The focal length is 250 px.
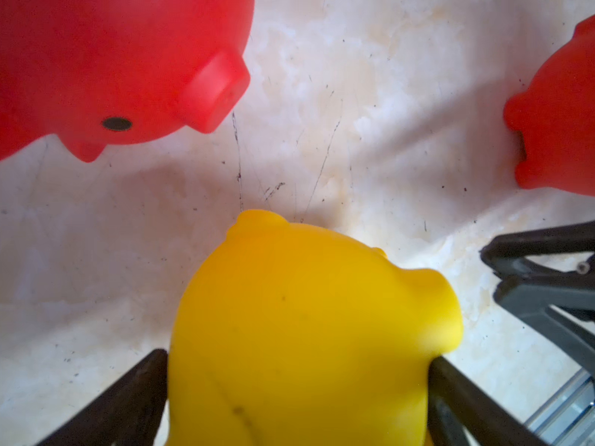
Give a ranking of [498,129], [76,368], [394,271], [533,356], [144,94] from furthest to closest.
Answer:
[533,356], [498,129], [76,368], [394,271], [144,94]

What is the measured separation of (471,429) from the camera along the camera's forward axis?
0.069m

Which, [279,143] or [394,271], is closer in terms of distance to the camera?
[394,271]

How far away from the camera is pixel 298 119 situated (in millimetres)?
157

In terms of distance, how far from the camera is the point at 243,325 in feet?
0.243

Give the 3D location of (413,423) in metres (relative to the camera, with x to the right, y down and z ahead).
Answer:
(0.034, 0.056, 0.075)

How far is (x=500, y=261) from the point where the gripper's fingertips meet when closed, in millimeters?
106

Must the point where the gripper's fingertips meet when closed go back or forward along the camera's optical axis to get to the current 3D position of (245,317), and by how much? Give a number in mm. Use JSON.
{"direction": "back", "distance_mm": 21}

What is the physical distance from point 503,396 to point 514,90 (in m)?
0.259

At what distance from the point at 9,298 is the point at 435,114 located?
27.7 centimetres

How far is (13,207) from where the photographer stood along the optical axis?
0.113 meters

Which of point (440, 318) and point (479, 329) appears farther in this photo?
point (479, 329)

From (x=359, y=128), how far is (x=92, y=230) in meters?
0.167

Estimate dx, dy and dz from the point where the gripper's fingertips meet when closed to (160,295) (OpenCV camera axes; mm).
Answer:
(-73, -12, 42)

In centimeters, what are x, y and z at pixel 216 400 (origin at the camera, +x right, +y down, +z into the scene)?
(-2.3, 4.6, 6.9)

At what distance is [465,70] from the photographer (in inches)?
7.84

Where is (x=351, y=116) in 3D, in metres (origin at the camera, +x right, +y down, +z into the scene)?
(0.036, -0.067, 0.169)

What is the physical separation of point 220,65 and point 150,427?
0.113m

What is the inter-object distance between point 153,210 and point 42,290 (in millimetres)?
62

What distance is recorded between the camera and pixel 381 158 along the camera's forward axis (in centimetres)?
17.9

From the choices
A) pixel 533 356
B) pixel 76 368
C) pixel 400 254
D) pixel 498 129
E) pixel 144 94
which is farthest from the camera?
pixel 533 356

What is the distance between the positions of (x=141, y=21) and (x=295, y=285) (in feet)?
0.243

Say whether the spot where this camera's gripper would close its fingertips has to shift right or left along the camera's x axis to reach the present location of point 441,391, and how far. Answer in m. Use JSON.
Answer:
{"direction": "right", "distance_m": 0.048}

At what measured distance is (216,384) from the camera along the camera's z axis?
7.0cm

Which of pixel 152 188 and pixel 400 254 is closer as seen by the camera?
pixel 152 188

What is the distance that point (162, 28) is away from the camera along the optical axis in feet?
0.194

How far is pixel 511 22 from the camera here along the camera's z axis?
212mm
